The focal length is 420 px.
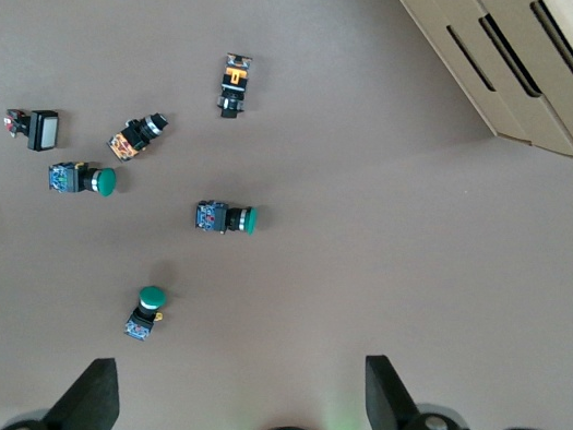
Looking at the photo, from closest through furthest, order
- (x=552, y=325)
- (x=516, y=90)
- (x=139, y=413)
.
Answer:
(x=516, y=90) → (x=552, y=325) → (x=139, y=413)

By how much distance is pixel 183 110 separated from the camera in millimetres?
537

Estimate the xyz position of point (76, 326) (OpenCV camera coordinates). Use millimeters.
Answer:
(-324, 173, 640)

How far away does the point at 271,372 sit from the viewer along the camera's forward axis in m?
0.67

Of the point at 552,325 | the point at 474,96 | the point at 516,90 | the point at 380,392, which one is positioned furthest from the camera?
the point at 552,325

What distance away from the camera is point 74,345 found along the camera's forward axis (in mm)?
651

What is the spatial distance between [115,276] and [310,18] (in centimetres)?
44.5

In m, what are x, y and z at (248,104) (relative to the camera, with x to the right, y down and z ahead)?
(-0.049, -0.141, 0.536)

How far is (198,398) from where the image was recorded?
26.96 inches

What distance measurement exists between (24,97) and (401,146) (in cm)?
49.4

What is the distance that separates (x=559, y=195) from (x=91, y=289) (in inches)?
26.60

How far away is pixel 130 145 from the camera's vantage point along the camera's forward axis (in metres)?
0.53

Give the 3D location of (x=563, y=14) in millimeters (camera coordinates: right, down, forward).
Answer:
(182, -132, 281)

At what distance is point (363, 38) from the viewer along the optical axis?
51.2 cm

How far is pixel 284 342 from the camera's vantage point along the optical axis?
2.138ft

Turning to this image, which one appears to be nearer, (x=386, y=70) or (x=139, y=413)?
(x=386, y=70)

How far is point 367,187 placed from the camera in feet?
1.88

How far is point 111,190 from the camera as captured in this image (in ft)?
1.81

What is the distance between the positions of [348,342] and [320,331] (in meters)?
0.05

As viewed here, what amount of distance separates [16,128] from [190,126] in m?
0.22

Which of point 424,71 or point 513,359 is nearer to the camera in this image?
point 424,71

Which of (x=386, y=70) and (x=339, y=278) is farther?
(x=339, y=278)

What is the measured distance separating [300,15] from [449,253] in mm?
377
